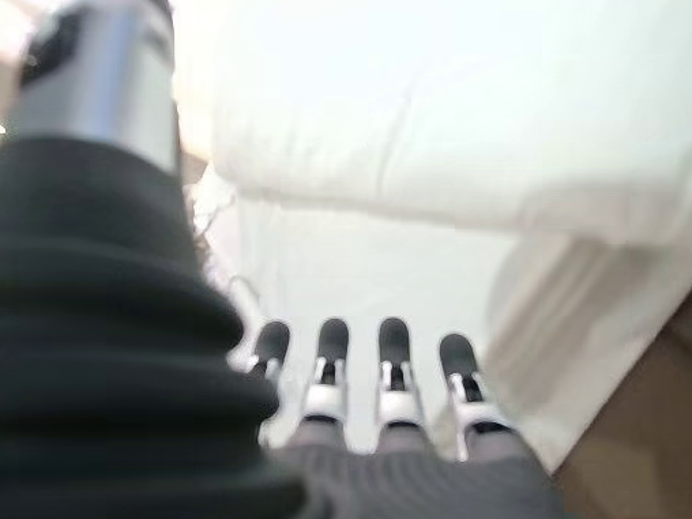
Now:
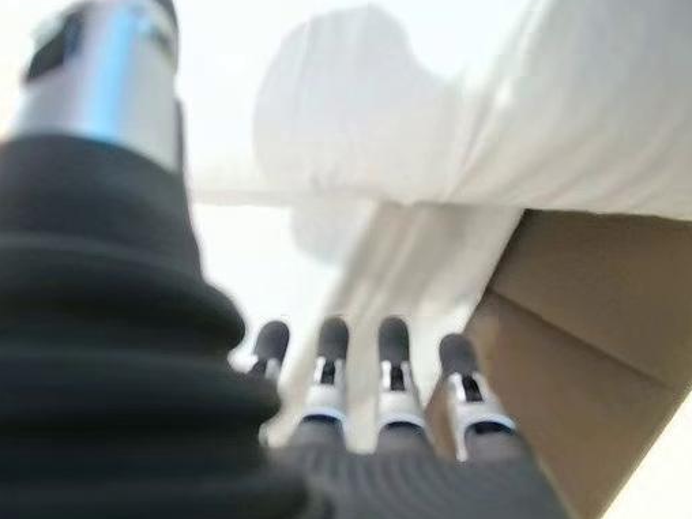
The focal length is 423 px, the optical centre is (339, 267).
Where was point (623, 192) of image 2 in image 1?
out of view
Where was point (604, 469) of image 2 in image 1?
out of view
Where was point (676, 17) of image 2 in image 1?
out of view
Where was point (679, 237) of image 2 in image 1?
out of view
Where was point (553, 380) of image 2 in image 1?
out of view
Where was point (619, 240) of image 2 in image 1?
out of view
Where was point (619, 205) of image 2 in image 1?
out of view
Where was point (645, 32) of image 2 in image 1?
out of view
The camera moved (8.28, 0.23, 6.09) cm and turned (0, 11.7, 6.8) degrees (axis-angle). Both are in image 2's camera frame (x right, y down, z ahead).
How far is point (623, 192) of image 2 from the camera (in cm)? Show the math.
Match in image 1: out of view, so can't triangulate
Estimated depth ≈ 27.2 cm
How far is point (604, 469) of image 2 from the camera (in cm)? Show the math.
Match in image 1: out of view, so can't triangulate
Estimated depth ≈ 35.1 cm
